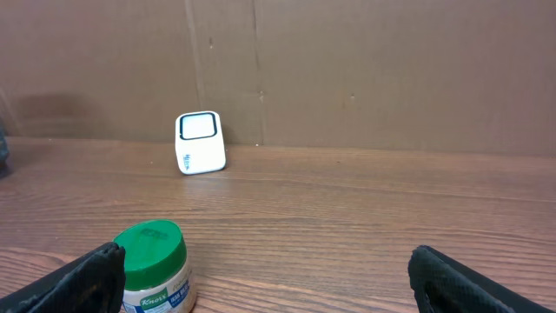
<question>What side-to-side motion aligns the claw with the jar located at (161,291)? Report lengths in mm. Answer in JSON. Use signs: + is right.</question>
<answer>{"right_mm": -100}</answer>
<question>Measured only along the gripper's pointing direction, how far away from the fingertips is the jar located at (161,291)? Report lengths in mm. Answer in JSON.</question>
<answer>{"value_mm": 99}</answer>
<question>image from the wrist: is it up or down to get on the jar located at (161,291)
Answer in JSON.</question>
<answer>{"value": "down"}</answer>
